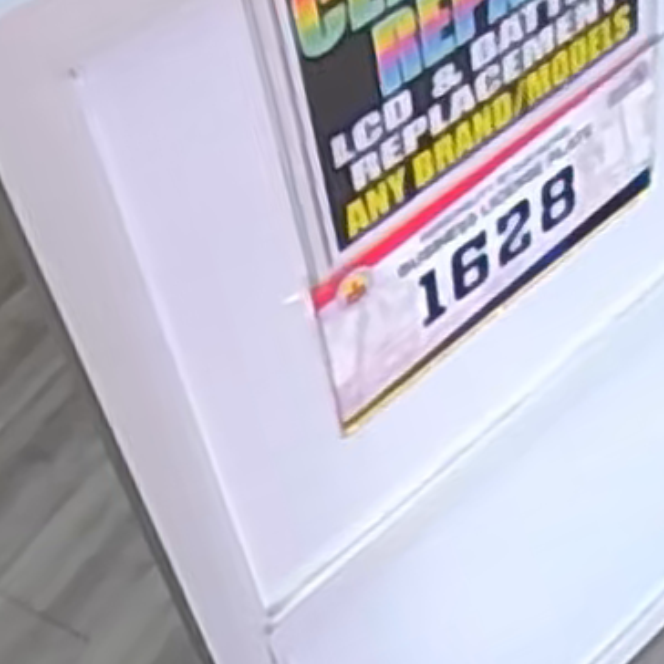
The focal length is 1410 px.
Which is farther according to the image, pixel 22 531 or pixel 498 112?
pixel 22 531

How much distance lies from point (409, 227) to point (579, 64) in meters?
0.15

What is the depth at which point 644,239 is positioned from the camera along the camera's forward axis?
107.2cm

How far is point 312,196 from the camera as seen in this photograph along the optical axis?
2.540 ft

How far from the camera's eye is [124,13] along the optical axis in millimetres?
609

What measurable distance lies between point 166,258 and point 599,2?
0.32 m

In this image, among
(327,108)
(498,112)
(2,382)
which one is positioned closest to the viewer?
(327,108)

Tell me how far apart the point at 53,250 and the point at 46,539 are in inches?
43.17

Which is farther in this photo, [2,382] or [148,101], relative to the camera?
[2,382]

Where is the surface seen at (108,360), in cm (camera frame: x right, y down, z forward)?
(-11.1, 1.4, 71.7)

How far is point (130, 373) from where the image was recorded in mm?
723

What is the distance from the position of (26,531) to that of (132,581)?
0.508ft

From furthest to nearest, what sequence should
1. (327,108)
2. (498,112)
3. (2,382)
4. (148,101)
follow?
1. (2,382)
2. (498,112)
3. (327,108)
4. (148,101)

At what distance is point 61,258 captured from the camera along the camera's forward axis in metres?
0.67

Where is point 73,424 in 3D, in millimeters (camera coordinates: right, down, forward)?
(-332, 120, 1853)

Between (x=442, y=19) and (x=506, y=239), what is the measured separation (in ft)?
0.64

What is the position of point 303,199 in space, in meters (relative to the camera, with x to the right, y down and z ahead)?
(-0.015, -0.072, 0.770)

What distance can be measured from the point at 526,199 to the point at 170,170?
0.981 ft

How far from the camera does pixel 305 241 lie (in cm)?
78.6

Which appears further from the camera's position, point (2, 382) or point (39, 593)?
point (2, 382)

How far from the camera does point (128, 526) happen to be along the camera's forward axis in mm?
1673

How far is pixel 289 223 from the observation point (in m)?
0.77

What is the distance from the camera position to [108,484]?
171.9 cm
